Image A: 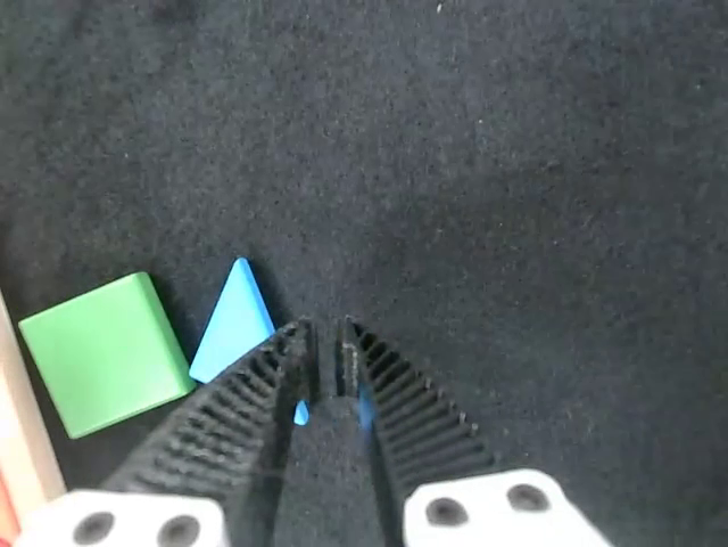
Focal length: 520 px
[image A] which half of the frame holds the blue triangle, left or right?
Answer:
Left
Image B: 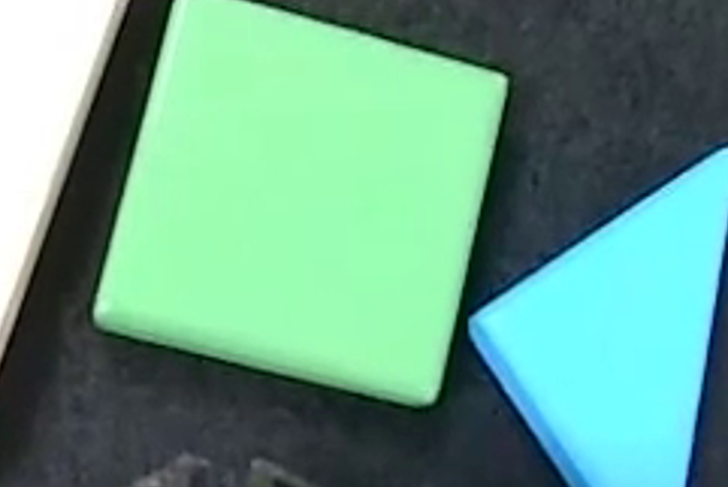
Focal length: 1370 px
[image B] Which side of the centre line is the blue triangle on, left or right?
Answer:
Right
